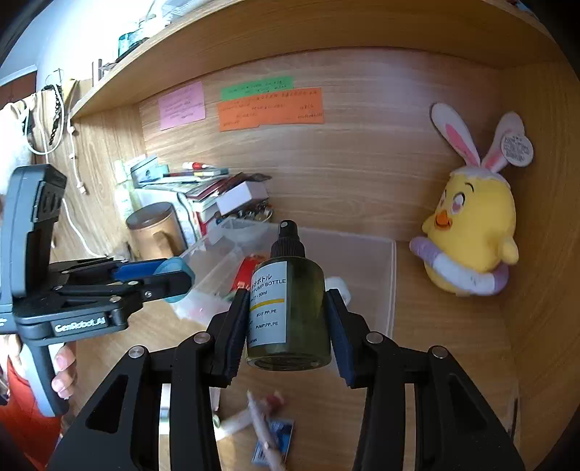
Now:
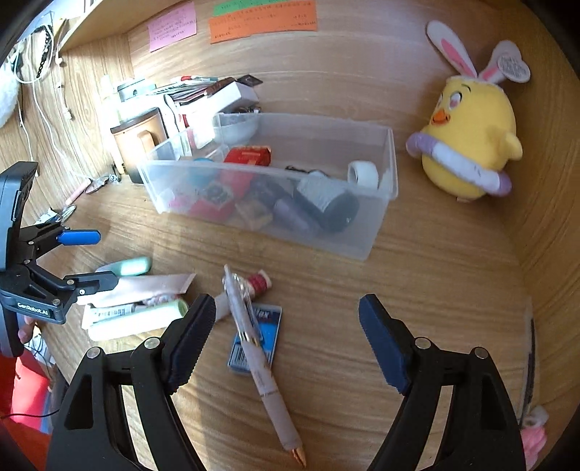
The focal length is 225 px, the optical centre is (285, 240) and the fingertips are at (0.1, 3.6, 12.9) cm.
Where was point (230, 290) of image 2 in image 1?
[251, 405]
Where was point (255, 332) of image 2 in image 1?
[272, 438]
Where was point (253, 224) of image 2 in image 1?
[269, 347]
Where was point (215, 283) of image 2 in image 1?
[238, 396]
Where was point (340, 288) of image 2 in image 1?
[342, 403]
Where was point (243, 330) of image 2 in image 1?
[262, 437]
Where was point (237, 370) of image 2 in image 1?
[259, 465]
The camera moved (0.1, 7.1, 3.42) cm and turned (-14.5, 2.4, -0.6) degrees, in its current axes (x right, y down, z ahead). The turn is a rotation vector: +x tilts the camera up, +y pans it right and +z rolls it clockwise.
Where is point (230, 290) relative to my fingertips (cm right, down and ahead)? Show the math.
Match in image 1: (251, 405)
Lens distortion: too large to triangulate
Depth by eye ≈ 14.6 cm
Right of the camera ≈ -3.7 cm
Down from the camera ≈ 3.4 cm
Offset = (right, down, depth) - fingertips = (-3.7, 3.4, 14.6) - (0.1, 3.6, 12.9) = (-3.8, -0.2, 1.7) cm
Would closing now pinch that exact spot? no
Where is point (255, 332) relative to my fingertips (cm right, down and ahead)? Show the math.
Match in image 1: (272, 438)
Lens distortion: too large to triangulate
Depth by eye ≈ 13.3 cm
Right of the camera ≈ -1.9 cm
Down from the camera ≈ 5.8 cm
Offset = (right, down, depth) - fingertips = (-1.9, 5.8, 13.3) - (0.1, 3.6, 12.9) = (-2.0, 2.2, 0.4) cm
Would closing now pinch that exact spot? no
